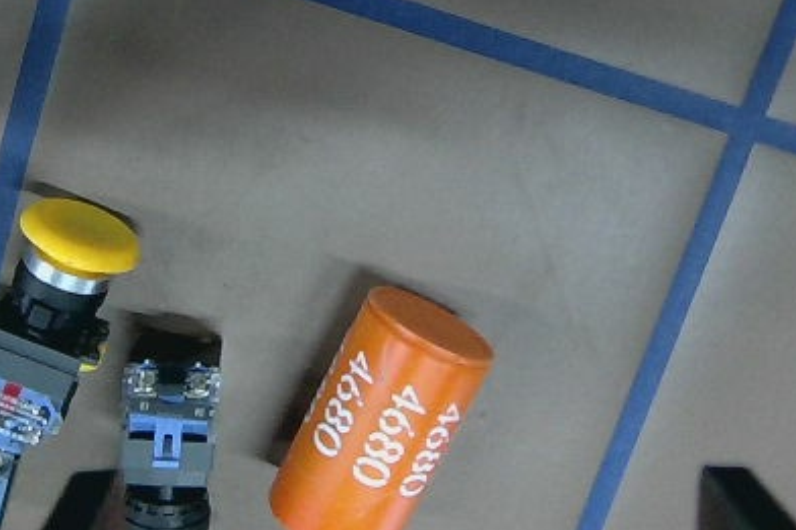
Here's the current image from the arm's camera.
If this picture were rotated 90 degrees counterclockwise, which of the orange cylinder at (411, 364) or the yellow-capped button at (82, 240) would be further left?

The yellow-capped button.

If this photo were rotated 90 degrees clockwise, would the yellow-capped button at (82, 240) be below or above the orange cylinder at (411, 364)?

Above.

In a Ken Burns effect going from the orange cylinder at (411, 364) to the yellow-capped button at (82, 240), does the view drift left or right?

Left.

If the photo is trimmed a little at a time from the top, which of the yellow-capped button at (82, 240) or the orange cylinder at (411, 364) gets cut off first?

The yellow-capped button.

